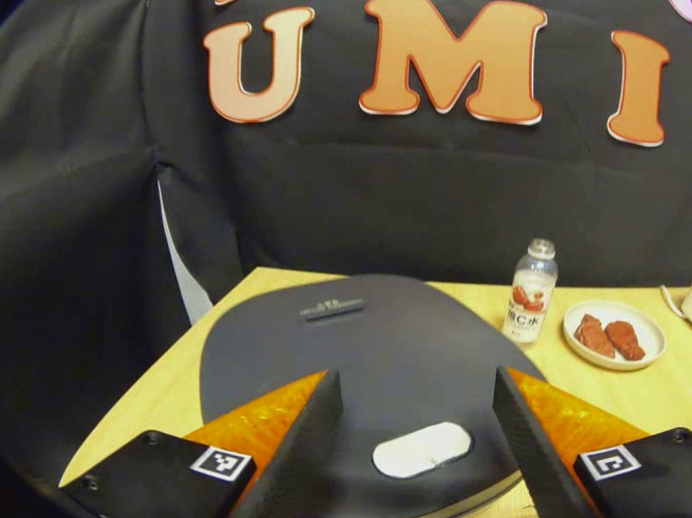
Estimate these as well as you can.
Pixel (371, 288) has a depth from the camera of 11.4 inches.
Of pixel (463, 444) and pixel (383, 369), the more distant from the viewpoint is pixel (383, 369).
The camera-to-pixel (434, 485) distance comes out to 4.2 inches.
